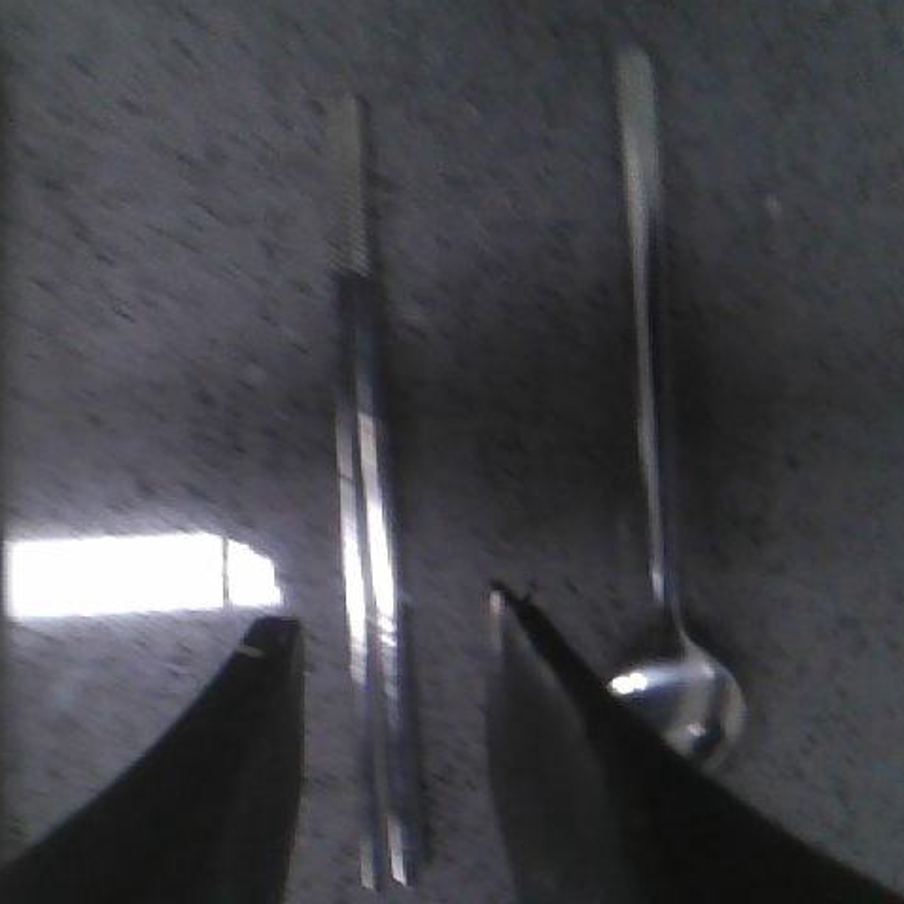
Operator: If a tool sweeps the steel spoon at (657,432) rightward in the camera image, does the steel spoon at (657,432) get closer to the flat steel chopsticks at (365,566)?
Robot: no
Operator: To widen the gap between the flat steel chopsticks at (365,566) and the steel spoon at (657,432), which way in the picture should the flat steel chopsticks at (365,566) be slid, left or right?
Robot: left
